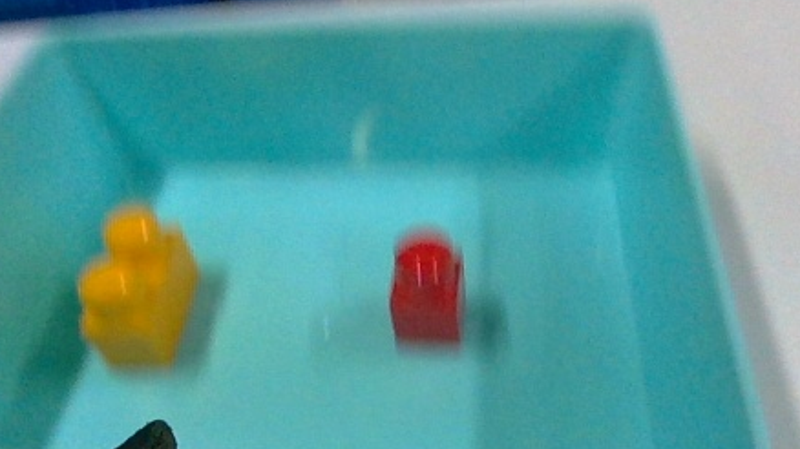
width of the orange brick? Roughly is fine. 52mm
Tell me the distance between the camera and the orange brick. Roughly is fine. 322mm
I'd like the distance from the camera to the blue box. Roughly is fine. 270mm
